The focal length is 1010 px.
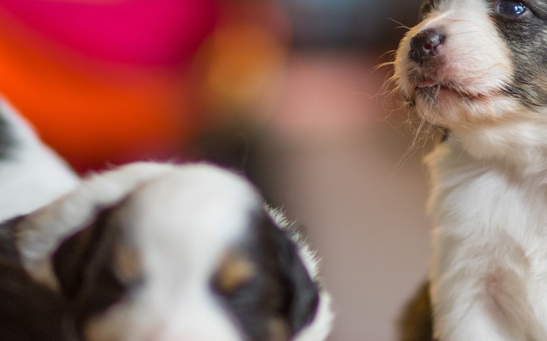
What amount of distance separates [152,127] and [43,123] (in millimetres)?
712

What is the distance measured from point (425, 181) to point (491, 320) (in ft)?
15.4

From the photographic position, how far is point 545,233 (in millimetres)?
2426

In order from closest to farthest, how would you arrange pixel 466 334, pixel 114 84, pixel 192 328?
pixel 192 328
pixel 466 334
pixel 114 84

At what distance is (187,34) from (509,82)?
15.0 ft

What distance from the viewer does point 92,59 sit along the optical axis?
6367mm

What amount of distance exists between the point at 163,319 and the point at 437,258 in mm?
1169

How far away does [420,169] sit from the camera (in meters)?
7.08

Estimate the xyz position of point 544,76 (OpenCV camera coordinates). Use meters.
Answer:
(0.69, -0.24, 2.53)

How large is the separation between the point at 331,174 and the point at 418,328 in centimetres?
465

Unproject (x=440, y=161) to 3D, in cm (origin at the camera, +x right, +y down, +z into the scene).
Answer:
(45, -2, 270)

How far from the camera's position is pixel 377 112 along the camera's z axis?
698 cm

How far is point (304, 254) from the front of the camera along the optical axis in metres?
2.05

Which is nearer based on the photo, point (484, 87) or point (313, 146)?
point (484, 87)

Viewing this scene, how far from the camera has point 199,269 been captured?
64.0 inches

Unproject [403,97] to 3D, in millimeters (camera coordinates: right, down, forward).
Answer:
(336, -190, 2605)

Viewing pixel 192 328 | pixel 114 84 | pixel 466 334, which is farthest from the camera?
pixel 114 84

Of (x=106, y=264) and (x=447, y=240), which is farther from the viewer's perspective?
(x=447, y=240)

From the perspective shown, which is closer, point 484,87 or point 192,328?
point 192,328

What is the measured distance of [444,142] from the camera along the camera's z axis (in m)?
2.73

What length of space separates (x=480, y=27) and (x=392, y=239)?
4.74 m

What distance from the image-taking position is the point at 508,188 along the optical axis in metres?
2.53

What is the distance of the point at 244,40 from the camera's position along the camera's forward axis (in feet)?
24.0
